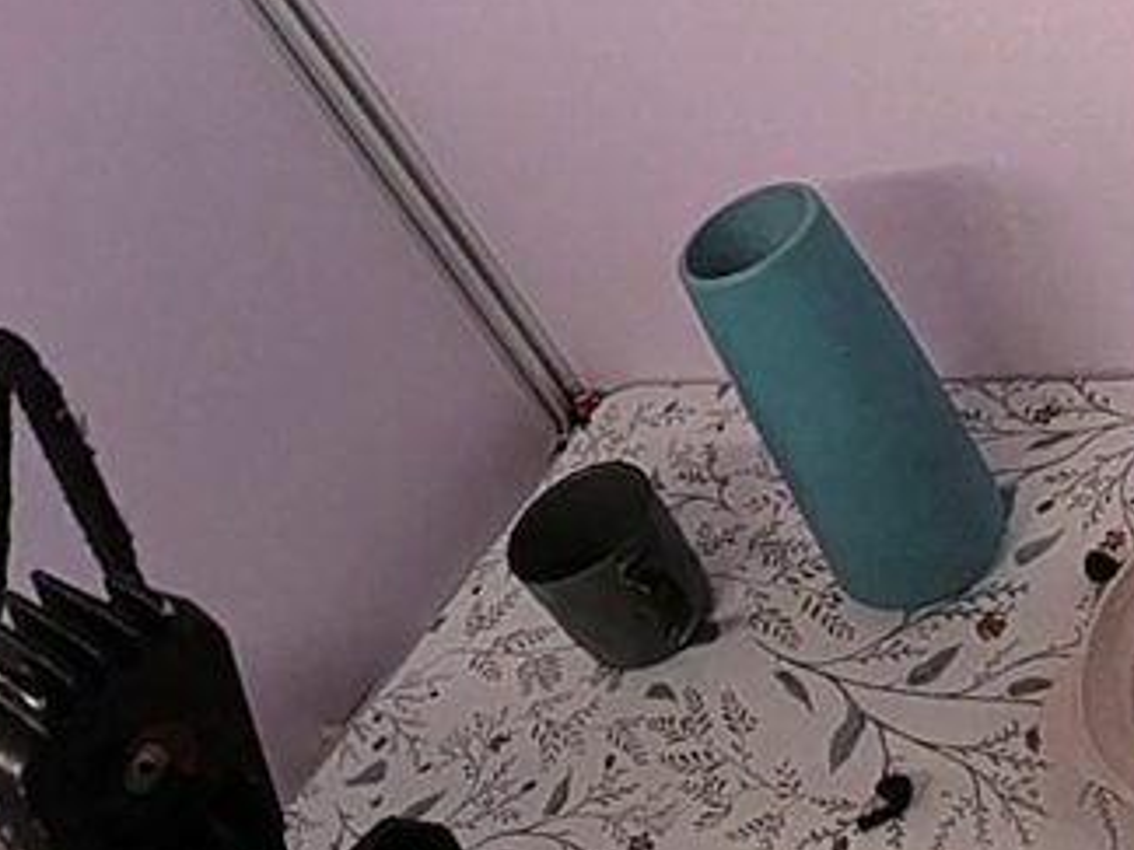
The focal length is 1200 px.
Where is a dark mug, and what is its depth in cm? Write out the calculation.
Location: (603, 554)
Edges: (553, 484), (664, 658)
Size in pixels = √((664 − 553)² + (658 − 484)²) = 206 px
Real size ≈ 11.7 cm
Depth = focal length × real size ÷ size in pixels = 1200 × 11.7 ÷ 206 = 68.2 cm
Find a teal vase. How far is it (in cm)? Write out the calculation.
Location: (897, 494)
Edges: (763, 442), (922, 355)
Size in pixels = √((922 − 763)² + (442 − 355)²) = 181 px
Real size ≈ 8.4 cm
Depth = focal length × real size ÷ size in pixels = 1200 × 8.4 ÷ 181 = 55.7 cm
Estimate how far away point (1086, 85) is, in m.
0.50
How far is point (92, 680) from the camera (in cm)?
13.5
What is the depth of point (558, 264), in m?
0.86
